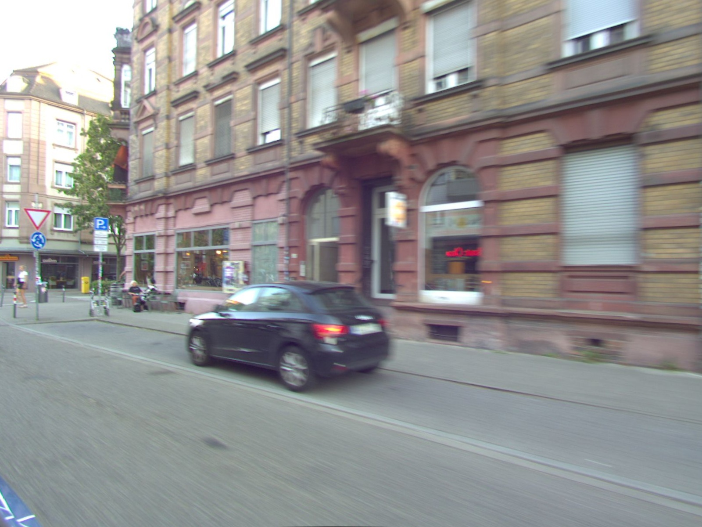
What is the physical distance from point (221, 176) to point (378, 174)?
6604 millimetres

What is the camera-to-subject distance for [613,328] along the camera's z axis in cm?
755

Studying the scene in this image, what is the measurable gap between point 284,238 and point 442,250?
4674 mm

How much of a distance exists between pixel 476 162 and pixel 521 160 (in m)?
0.85

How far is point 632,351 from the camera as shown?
7.33 m

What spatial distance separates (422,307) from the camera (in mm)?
9599

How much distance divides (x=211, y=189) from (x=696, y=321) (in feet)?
44.5

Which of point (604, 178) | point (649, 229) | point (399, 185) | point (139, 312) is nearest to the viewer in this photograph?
point (649, 229)

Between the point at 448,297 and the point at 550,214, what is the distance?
8.62ft

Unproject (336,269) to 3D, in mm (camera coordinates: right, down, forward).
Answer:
(-463, 176, 13626)

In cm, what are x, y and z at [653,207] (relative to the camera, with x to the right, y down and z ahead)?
(493, -88, 730)

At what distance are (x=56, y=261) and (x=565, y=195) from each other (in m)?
48.2

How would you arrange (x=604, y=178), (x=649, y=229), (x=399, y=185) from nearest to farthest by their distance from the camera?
(x=649, y=229) < (x=604, y=178) < (x=399, y=185)

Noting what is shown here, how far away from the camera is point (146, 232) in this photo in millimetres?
17918

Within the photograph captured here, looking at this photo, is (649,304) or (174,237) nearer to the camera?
(649,304)

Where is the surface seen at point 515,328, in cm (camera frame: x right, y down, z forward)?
(316, 121, 854)

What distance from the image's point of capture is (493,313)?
869 centimetres

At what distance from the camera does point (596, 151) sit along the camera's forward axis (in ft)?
26.6

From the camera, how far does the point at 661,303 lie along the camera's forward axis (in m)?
7.18

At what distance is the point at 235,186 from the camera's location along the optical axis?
46.8 ft

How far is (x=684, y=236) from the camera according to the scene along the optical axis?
7.04 meters

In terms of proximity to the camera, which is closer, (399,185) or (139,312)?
(399,185)

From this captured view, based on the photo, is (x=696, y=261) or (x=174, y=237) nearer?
(x=696, y=261)
